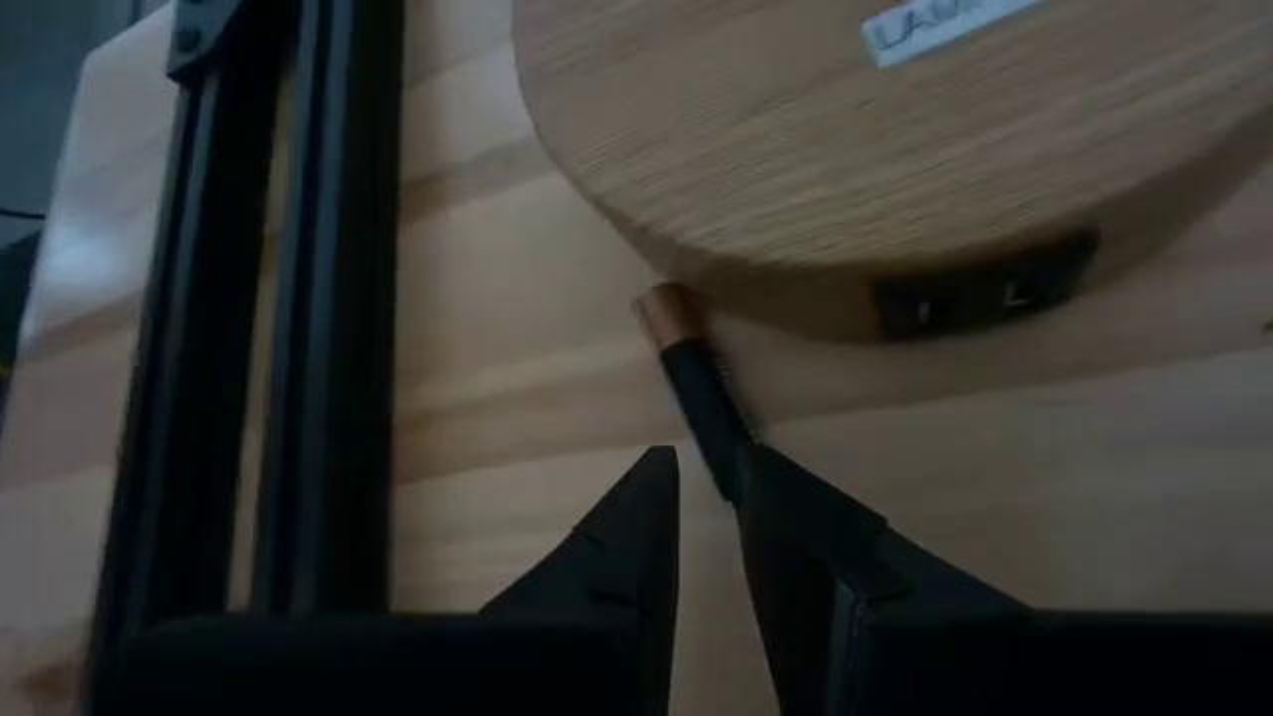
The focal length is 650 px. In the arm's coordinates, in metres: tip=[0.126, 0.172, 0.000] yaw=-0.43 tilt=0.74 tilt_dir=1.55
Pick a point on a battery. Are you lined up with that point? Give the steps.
Battery: at (693, 378)
Spot straight below the gripper: (716, 483)
Error right in the picture ≈ -0.002 m
Error up in the picture ≈ 0.020 m
Picture right, in the arm's axes = (cos(yaw), sin(yaw)) = (cos(-0.43), sin(-0.43)) = (0.909, -0.417)
Picture up, in the arm's axes = (-sin(yaw), cos(yaw)) = (0.417, 0.909)
Move = error right · picture right + error up · picture up = -0.002 · (0.909, -0.417) + 0.020 · (0.417, 0.909) = (0.007, 0.019) m
Goal = tip + move = (0.126, 0.172) + (0.007, 0.019) = (0.133, 0.191) m
Distance to move = √(0.007² + 0.019²) = 0.02025 m
Lined up (within 0.02 m)? 0.02025 ≥ 0.02, so no
